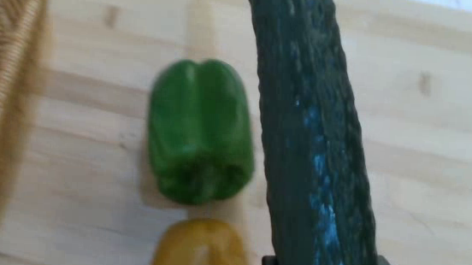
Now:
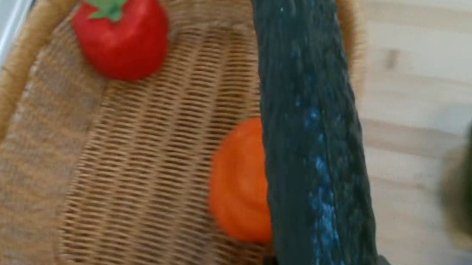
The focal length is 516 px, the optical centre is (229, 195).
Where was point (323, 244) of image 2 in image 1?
moved
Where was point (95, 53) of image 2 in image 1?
out of view
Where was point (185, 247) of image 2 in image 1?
out of view
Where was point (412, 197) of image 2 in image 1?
[114, 155]
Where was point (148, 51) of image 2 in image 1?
out of view
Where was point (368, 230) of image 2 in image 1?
on the gripper
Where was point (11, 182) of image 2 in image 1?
out of view
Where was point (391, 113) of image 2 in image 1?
[104, 71]
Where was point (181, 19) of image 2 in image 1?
out of view
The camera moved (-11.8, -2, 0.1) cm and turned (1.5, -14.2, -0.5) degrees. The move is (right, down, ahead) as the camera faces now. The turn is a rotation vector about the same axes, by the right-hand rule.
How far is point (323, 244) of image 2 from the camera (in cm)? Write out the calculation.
Same point in image 1: it moved, so can't triangulate
Depth ≈ 14.4 cm
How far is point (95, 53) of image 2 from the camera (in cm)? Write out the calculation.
Same point in image 1: out of view, so can't triangulate
Depth ≈ 41.1 cm
